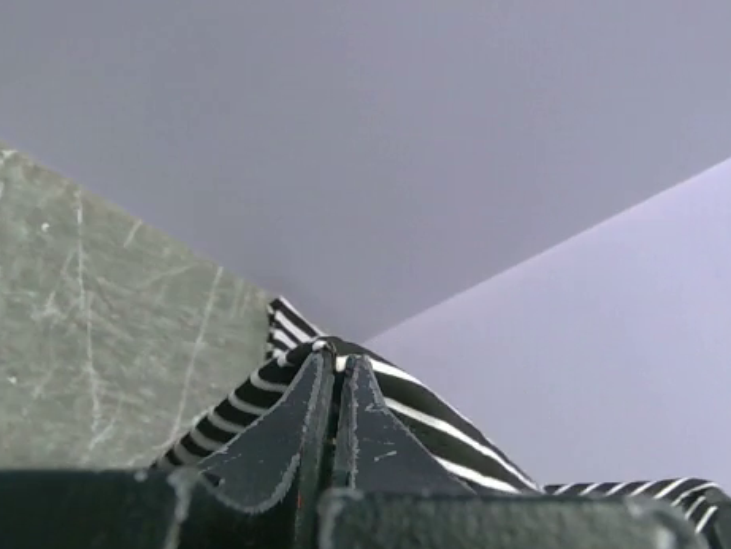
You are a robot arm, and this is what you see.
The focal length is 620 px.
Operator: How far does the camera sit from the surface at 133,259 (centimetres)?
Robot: The camera is 82 cm from the surface at 133,259.
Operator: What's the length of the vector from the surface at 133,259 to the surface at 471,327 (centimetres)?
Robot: Roughly 56 cm in a straight line.
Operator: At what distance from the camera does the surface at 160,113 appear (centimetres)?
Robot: Depth: 73 cm.
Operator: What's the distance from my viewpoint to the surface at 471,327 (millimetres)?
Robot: The surface at 471,327 sits about 1071 mm away.
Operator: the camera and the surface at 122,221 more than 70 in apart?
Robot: no
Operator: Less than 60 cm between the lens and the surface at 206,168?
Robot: no
